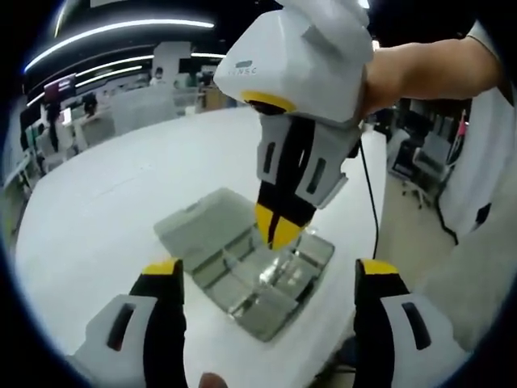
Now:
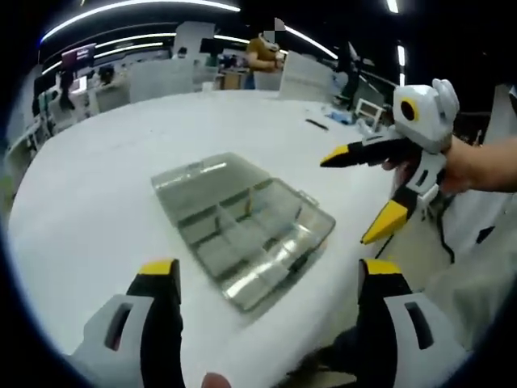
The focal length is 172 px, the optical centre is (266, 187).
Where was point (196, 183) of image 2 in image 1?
[198, 225]
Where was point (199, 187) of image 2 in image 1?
[201, 230]
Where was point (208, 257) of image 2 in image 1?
[221, 297]
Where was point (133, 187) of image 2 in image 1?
[136, 233]
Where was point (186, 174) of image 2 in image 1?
[186, 217]
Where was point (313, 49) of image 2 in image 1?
hidden
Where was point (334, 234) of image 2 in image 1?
[334, 259]
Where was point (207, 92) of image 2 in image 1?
[190, 117]
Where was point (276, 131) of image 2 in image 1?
hidden
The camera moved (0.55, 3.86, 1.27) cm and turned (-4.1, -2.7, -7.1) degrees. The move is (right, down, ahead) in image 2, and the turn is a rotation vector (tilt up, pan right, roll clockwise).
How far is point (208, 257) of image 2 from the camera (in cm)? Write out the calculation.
Match in image 1: (221, 297)
Lens distortion: too large to triangulate
Estimated depth ≈ 19.0 cm
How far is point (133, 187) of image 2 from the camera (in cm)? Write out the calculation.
Match in image 1: (136, 233)
Lens distortion: too large to triangulate
Estimated depth ≈ 24.6 cm
